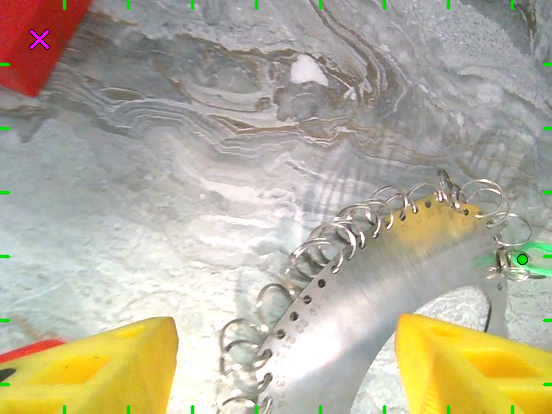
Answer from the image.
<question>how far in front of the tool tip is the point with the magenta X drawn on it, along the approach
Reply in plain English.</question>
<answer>7.1 cm ahead.</answer>
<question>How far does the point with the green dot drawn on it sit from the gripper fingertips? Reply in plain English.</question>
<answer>Around 18.3 cm to the point with the green dot drawn on it.</answer>
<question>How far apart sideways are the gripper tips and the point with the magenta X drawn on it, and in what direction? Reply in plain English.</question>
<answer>My estimate is 9.3 cm to the left.</answer>
